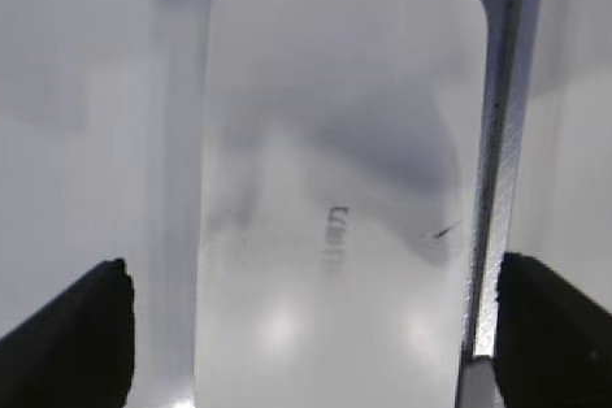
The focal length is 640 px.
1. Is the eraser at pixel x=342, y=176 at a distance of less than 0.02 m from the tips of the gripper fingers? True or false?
False.
